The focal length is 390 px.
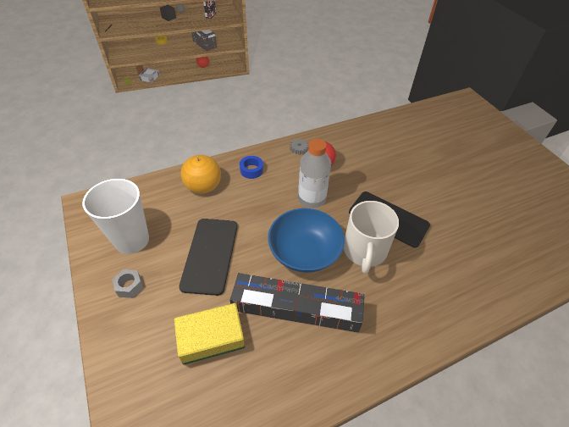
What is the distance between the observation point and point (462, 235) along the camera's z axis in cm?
71.4

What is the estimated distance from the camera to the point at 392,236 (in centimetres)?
61.7

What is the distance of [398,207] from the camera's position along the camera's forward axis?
29.27 inches

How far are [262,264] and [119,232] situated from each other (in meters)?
0.23

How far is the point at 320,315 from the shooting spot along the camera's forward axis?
0.57m

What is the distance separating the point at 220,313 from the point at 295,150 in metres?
0.40

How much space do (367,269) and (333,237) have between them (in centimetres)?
10.0

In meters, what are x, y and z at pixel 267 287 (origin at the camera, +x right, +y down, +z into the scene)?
(-0.026, 0.113, 0.598)

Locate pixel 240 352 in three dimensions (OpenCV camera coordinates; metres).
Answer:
(-0.063, 0.202, 0.573)

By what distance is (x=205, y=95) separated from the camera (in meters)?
2.06

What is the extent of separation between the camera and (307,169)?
2.231ft

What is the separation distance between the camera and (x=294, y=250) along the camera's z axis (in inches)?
26.89

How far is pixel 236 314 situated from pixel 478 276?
1.358ft

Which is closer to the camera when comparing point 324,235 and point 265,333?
point 265,333

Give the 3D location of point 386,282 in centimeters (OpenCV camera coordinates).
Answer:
(17.1, 11.6, 64.9)

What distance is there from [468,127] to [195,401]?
0.82m

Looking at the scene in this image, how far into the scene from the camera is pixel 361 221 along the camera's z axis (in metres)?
0.69

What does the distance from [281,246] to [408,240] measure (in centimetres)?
22.9

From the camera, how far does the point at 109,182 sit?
635 mm
